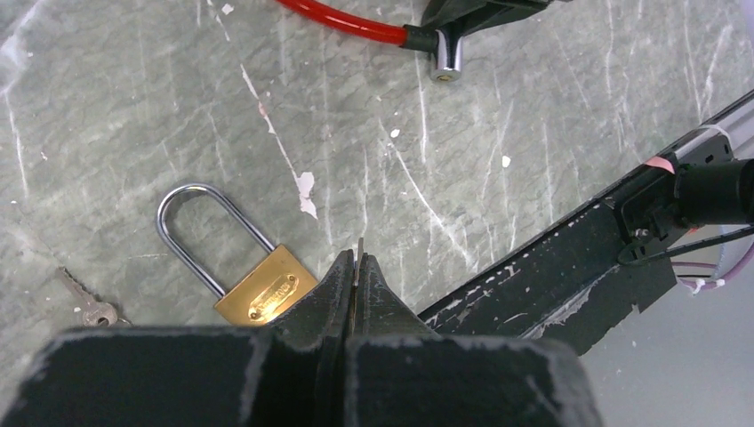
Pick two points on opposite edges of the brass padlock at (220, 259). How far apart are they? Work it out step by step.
Real span ≈ 4.6 cm
Opposite edges: (200, 279), (255, 226)
Span in pixels = √((255 − 200)² + (279 − 226)²) = 76 px
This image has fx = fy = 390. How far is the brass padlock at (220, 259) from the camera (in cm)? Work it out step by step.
Distance from the camera = focal length × real span ÷ span in pixels = 390 × 4.6 ÷ 76 = 23.6 cm
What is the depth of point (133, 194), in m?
0.23
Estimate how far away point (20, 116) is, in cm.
21.3
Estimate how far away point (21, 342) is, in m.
0.21
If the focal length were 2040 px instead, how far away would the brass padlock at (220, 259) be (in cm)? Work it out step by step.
Distance from the camera = focal length × real span ÷ span in pixels = 2040 × 4.6 ÷ 76 = 123.5 cm
